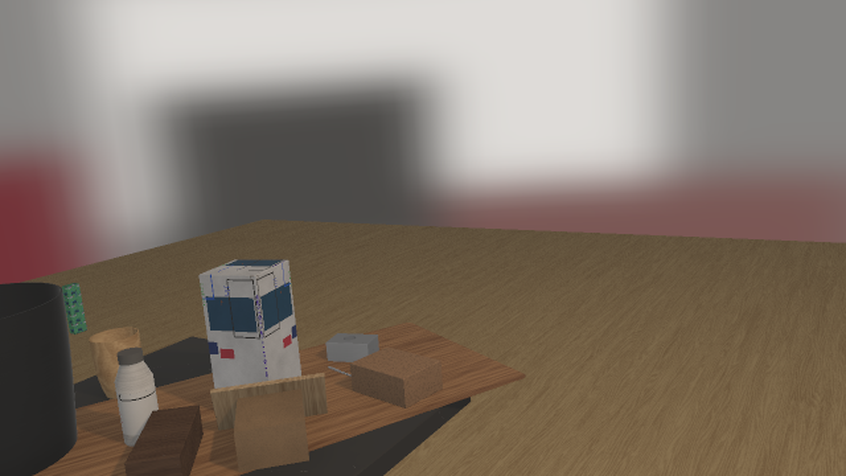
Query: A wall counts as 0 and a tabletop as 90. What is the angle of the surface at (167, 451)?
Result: Approximately 88°.
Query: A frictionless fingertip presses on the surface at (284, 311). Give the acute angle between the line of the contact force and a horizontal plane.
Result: Approximately 0°.
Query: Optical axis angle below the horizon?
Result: Approximately 11°.
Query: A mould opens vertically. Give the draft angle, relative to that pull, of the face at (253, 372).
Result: Approximately 0°.
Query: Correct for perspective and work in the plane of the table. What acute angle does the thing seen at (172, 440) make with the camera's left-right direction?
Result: Approximately 81°.
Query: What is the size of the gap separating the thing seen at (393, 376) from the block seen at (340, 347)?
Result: Approximately 60 mm.
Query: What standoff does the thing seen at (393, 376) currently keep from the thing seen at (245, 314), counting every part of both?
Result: Approximately 72 mm.
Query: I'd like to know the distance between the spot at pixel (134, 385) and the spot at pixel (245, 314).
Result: Approximately 159 mm.
